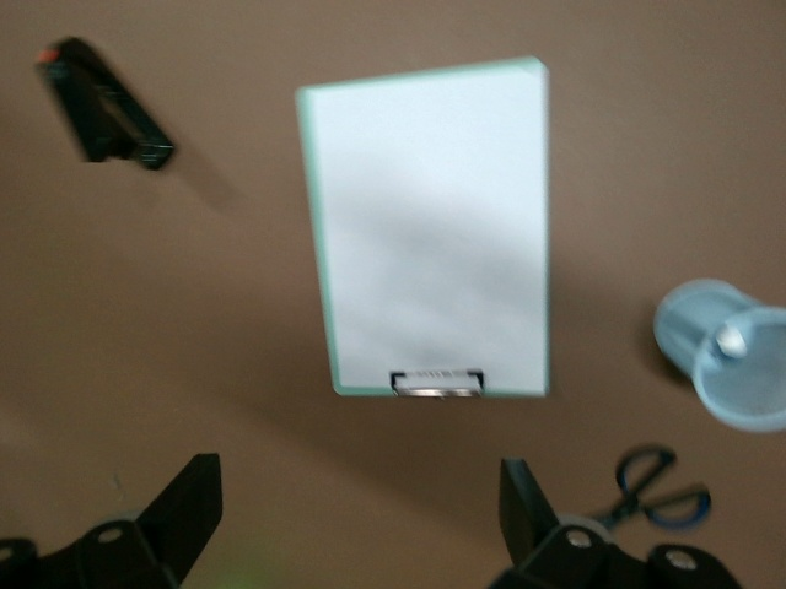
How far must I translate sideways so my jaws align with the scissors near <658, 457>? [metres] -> 0.274m right.
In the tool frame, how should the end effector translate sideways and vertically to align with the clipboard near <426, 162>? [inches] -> It's 1.7in right and 5.9in up.
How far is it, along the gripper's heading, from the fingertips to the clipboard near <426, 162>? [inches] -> 11.6in or so.
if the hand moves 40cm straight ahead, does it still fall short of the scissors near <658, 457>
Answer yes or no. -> No.
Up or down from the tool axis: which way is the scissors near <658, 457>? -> You'd move down.
